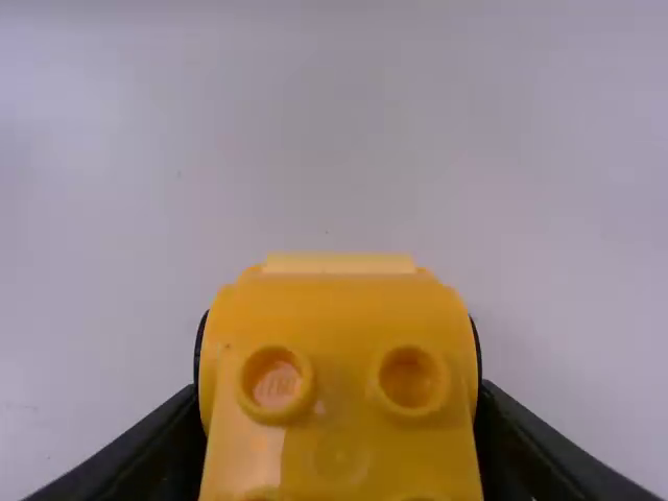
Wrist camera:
The distance between the lens and pixel <373, 445> is six centimetres.
The depth of the yellow block at <340, 313> is seven centimetres.
The yellow block at <340, 313> and pixel <373, 445> are two centimetres apart.
The vector from pixel <474, 291> to pixel <132, 305> has a length of ten centimetres.
